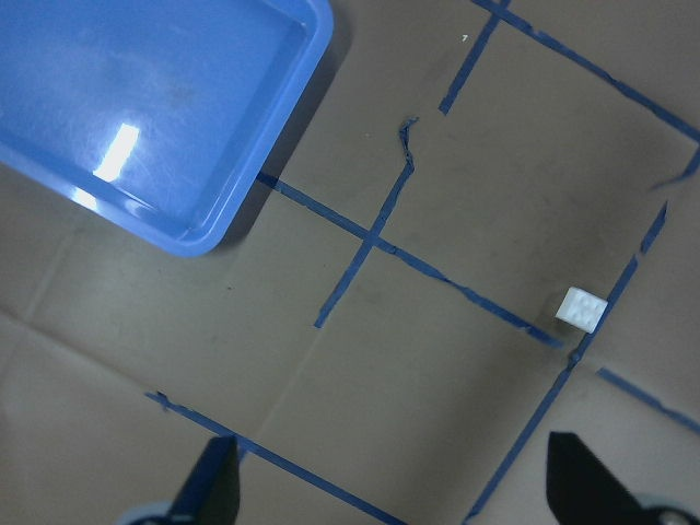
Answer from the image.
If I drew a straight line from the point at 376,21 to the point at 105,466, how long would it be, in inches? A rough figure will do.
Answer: around 20 inches
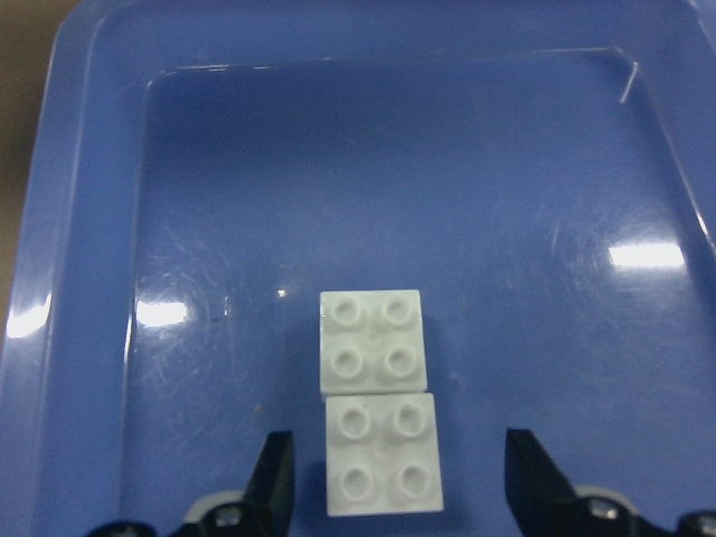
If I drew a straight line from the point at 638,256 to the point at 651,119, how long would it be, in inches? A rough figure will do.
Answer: around 3 inches
